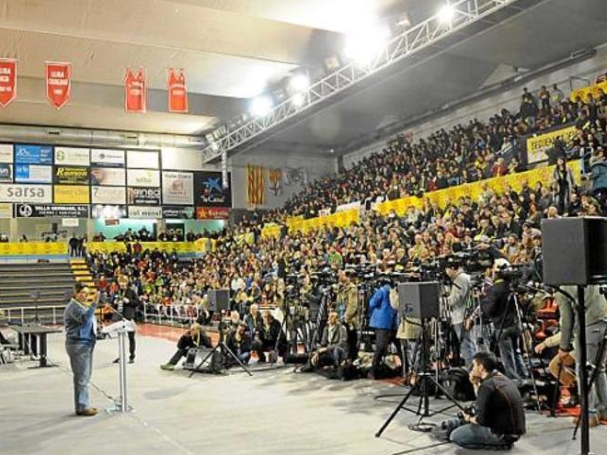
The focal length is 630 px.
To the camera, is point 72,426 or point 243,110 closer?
point 72,426

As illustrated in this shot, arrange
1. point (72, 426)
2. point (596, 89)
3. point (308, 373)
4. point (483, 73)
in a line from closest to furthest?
point (72, 426), point (308, 373), point (596, 89), point (483, 73)

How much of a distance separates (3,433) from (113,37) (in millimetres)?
13178

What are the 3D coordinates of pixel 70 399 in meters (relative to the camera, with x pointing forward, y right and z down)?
(8.10, -3.04, 2.24)

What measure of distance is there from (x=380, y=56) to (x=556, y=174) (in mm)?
6743

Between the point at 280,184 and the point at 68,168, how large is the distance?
33.8 feet

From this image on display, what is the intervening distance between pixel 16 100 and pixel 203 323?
1309 cm

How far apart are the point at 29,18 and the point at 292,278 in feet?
32.8

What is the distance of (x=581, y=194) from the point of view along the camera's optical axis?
1152 cm

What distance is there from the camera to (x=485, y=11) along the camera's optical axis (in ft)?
46.2

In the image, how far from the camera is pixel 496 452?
5.17 m

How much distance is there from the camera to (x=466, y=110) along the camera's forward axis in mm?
23270

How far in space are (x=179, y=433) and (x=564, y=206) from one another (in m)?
8.64

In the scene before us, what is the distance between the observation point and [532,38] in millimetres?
18422

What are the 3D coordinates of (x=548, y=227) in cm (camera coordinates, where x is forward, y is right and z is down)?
(473, 179, 0)

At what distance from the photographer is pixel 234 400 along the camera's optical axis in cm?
780

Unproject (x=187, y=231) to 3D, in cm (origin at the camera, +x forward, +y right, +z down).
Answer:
(3259, -605, 19)

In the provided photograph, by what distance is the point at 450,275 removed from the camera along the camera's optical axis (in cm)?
785

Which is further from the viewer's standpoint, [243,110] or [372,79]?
[243,110]

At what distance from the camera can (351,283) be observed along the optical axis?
989 cm

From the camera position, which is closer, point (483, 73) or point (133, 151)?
point (483, 73)

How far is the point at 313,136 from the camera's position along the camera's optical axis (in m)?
29.5

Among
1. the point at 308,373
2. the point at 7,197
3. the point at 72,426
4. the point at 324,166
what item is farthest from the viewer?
the point at 324,166
